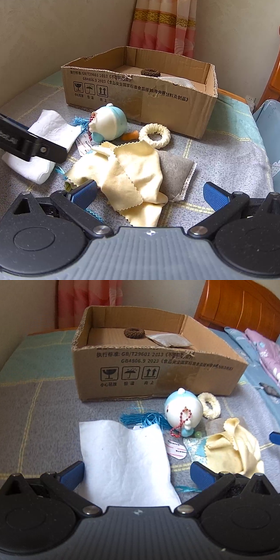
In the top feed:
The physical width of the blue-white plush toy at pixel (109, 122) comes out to 4.8 cm.
